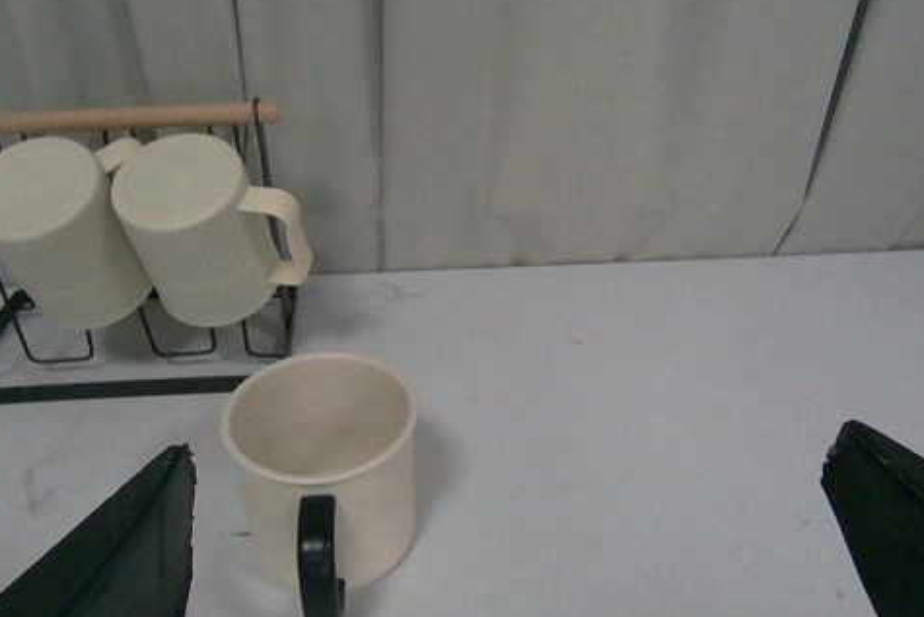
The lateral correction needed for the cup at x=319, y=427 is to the left.
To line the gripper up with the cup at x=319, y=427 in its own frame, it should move 0.064 metres to the left and 0.227 metres down.
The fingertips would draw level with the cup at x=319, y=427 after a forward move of 0.264 metres.
